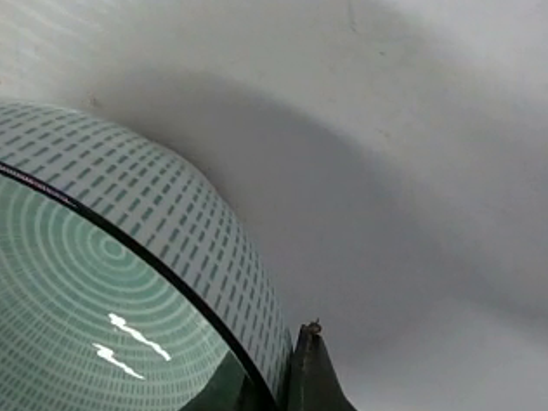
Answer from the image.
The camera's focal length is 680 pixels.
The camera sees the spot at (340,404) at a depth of ten centimetres.
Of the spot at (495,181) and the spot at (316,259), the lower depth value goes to the spot at (495,181).
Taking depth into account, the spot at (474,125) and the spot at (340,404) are seven centimetres apart.
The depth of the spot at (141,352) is eighteen centimetres.
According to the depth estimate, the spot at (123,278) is eighteen centimetres from the camera.
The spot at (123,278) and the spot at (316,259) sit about five centimetres from each other.
